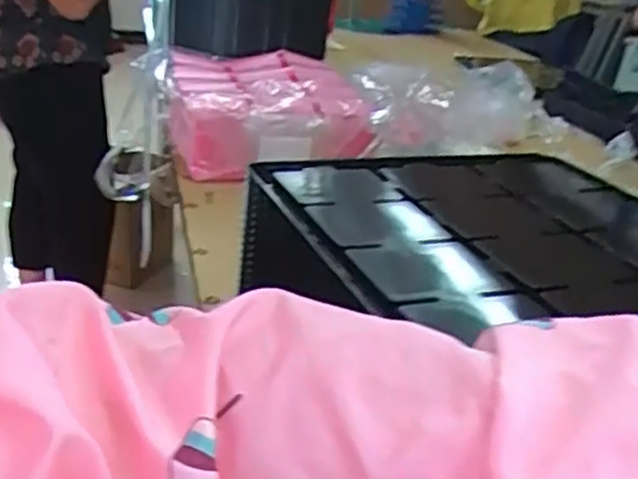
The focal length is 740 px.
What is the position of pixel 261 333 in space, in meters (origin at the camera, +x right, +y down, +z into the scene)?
(-0.019, 0.031, 0.246)

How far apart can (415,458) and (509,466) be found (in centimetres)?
2.8

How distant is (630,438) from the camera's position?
0.662 feet

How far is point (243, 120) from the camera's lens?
1131 mm

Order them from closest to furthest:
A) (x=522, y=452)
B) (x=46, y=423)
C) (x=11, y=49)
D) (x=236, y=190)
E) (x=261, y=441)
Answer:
(x=46, y=423), (x=522, y=452), (x=261, y=441), (x=236, y=190), (x=11, y=49)

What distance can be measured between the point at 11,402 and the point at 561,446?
0.150m

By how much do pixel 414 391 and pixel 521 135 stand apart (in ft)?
4.882

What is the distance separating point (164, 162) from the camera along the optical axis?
6.689 feet

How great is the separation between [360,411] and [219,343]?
0.171ft

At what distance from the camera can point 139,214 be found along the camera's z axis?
6.225ft

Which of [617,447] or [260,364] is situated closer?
[617,447]

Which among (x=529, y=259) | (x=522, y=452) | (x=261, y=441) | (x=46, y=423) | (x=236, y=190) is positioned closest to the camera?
(x=46, y=423)

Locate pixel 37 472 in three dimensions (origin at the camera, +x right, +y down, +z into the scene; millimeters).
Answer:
(-73, 60, 188)

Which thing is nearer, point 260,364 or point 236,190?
point 260,364

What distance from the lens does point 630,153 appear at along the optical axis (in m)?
1.542

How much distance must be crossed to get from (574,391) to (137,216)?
177.5 cm

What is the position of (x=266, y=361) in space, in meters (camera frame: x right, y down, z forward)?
(-0.017, 0.040, 0.242)

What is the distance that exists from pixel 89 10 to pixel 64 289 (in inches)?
52.97

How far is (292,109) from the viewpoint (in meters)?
1.146

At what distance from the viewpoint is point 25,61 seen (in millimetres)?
1549

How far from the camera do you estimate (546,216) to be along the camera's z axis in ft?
2.027

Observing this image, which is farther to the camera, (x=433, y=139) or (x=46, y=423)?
(x=433, y=139)

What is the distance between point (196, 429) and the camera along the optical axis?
0.218m
